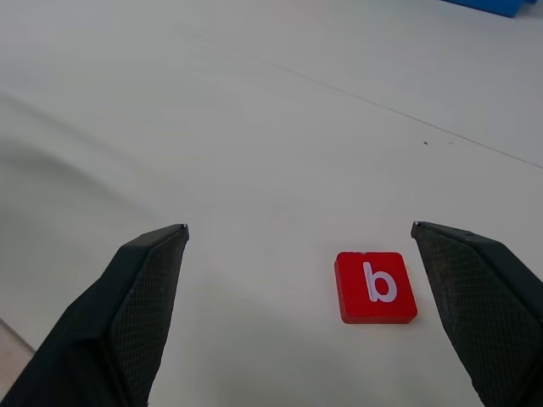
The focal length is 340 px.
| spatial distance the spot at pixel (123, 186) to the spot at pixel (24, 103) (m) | 0.117 |
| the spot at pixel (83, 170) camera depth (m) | 0.194 |
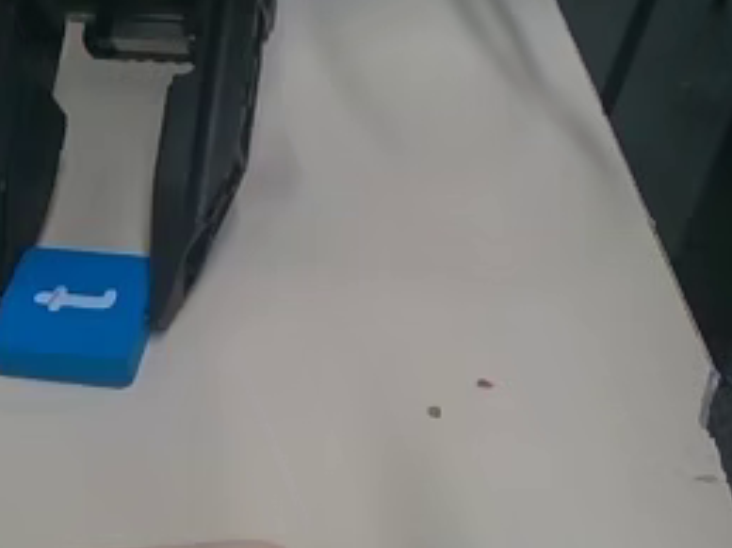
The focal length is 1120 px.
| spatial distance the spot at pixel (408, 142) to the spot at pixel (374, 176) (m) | 0.017 |
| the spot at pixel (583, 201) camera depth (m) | 0.277 |
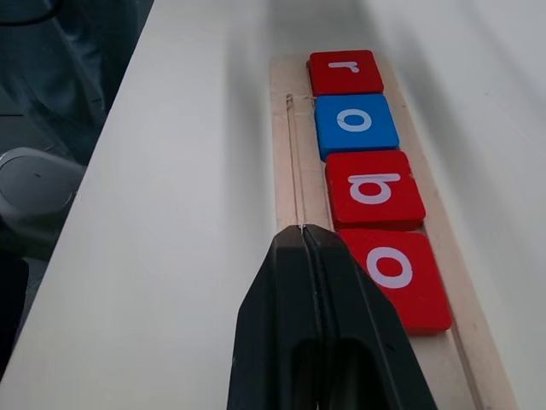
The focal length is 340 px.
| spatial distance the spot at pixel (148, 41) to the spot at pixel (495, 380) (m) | 0.226 |
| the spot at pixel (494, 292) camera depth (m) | 0.110 |
